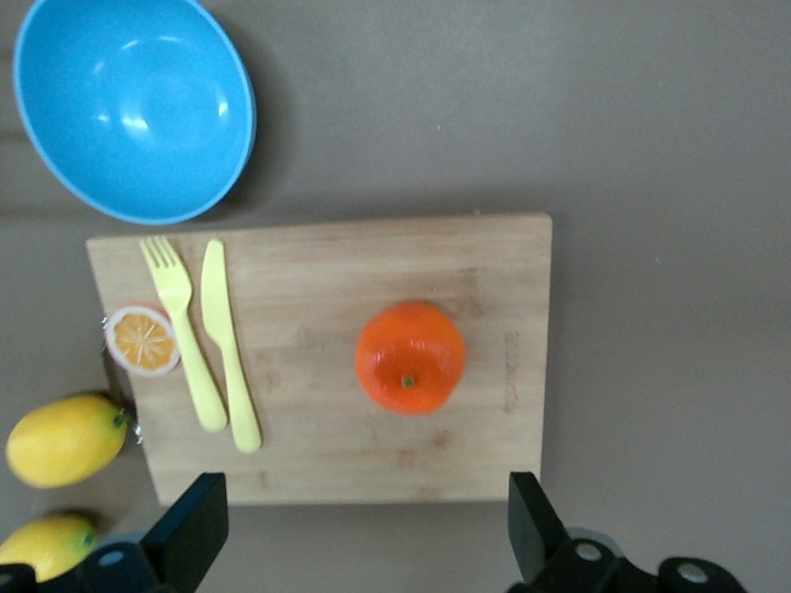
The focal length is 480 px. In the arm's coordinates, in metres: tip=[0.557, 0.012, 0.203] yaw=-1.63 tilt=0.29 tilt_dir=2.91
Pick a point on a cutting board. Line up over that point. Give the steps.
Cutting board: at (309, 284)
Going straight down, the gripper lands at: (398, 290)
Gap right in the picture ≈ -0.063 m
Gap up in the picture ≈ 0.004 m
Picture right, in the arm's axes = (cos(yaw), sin(yaw)) = (cos(-1.63), sin(-1.63)) = (-0.059, -0.998)
Picture up, in the arm's axes = (-sin(yaw), cos(yaw)) = (0.998, -0.059)
Move = gap right * picture right + gap up * picture up = -0.063 * (-0.059, -0.998) + 0.004 * (0.998, -0.059) = (0.008, 0.063) m
Target = tip + move = (0.557, 0.012) + (0.008, 0.063) = (0.565, 0.075) m
Length of the move = sqrt(0.008^2 + 0.063^2) = 0.064 m
Lined up to begin with (within 0.02 m)? 0.064 >= 0.02, so no
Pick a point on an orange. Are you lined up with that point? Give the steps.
Orange: at (410, 355)
Going straight down, the gripper lands at: (398, 290)
Gap right in the picture ≈ 0.010 m
Gap up in the picture ≈ -0.023 m
Picture right, in the arm's axes = (cos(yaw), sin(yaw)) = (cos(-1.63), sin(-1.63)) = (-0.059, -0.998)
Picture up, in the arm's axes = (-sin(yaw), cos(yaw)) = (0.998, -0.059)
Move = gap right * picture right + gap up * picture up = 0.010 * (-0.059, -0.998) + (-0.023) * (0.998, -0.059) = (-0.024, -0.009) m
Target = tip + move = (0.557, 0.012) + (-0.024, -0.009) = (0.533, 0.003) m
Length of the move = sqrt((-0.024)^2 + (-0.009)^2) = 0.026 m
Lined up (within 0.02 m)? 0.026 >= 0.02, so no
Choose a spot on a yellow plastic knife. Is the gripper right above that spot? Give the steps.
Yellow plastic knife: at (215, 303)
Going straight down, the gripper lands at: (398, 290)
Gap right in the picture ≈ -0.133 m
Gap up in the picture ≈ -0.008 m
Picture right, in the arm's axes = (cos(yaw), sin(yaw)) = (cos(-1.63), sin(-1.63)) = (-0.059, -0.998)
Picture up, in the arm's axes = (-sin(yaw), cos(yaw)) = (0.998, -0.059)
Move = gap right * picture right + gap up * picture up = -0.133 * (-0.059, -0.998) + (-0.008) * (0.998, -0.059) = (0.000, 0.133) m
Target = tip + move = (0.557, 0.012) + (0.000, 0.133) = (0.557, 0.145) m
Length of the move = sqrt(0.000^2 + 0.133^2) = 0.133 m
Lined up (within 0.02 m)? 0.133 >= 0.02, so no
